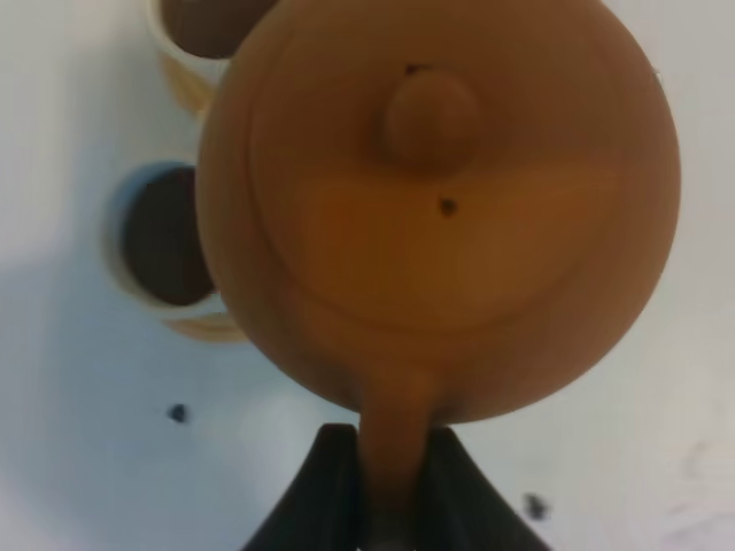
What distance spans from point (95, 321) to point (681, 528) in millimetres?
253

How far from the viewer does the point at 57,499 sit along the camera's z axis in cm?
31.5

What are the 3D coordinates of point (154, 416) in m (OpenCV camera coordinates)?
(-0.092, 0.063, 0.307)

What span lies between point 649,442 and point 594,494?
0.092 ft

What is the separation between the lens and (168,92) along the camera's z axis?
0.316 metres

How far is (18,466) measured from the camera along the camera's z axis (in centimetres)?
32.1

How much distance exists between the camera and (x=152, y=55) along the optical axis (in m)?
0.318

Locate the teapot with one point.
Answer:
[436,207]

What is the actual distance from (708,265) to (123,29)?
265 mm

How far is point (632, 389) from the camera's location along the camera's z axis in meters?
0.255

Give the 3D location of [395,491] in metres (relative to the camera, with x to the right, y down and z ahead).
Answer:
(0.004, 0.031, 0.098)

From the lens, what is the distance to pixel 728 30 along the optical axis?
0.257 metres

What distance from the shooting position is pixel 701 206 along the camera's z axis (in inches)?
9.98

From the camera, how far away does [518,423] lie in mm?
263

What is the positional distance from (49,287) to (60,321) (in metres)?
0.017
